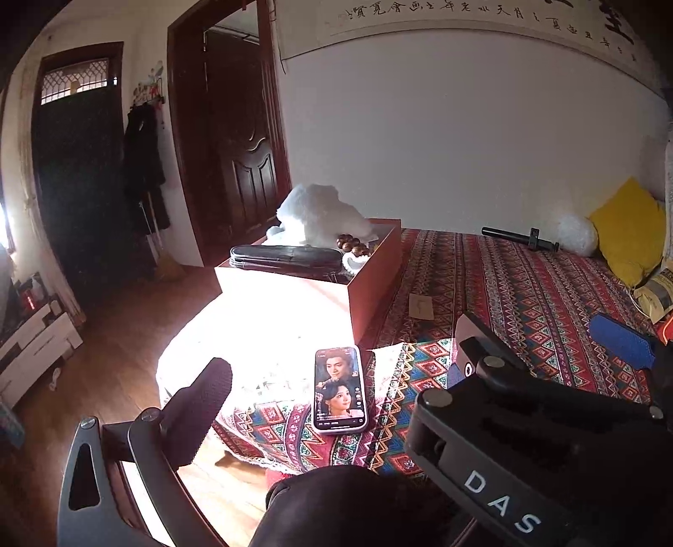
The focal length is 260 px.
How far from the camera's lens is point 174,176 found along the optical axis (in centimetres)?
143.5

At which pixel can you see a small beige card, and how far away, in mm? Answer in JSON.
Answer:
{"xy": [422, 306], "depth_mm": 495}

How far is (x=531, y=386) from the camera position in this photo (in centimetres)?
5.0

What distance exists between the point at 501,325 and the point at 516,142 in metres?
0.71

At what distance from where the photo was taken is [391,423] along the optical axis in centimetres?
30.0

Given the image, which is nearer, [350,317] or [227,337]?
[350,317]

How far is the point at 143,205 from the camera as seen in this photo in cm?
166.1

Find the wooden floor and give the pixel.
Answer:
(105, 362)

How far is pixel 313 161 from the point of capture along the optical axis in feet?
3.41

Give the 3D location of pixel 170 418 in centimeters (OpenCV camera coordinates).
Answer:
(-6.0, 4.8, 7.1)

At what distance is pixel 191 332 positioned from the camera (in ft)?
1.76

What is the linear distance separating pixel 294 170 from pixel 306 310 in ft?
2.92

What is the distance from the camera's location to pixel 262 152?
6.512ft

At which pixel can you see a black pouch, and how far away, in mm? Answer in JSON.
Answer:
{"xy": [286, 257], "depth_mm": 460}

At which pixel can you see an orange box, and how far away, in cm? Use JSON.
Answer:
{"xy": [370, 278], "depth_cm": 44.9}

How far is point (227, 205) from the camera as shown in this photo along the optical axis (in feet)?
5.82

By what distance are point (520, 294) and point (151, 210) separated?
2366mm

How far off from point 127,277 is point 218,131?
1.43 meters

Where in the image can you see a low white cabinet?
(34, 349)

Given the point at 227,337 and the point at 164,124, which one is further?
the point at 164,124

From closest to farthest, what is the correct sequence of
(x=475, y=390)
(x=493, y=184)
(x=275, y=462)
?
(x=475, y=390), (x=275, y=462), (x=493, y=184)

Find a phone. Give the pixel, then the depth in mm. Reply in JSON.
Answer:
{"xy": [340, 389], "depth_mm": 349}

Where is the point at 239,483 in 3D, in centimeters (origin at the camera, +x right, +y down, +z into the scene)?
(-28.5, 58.2, 55.8)
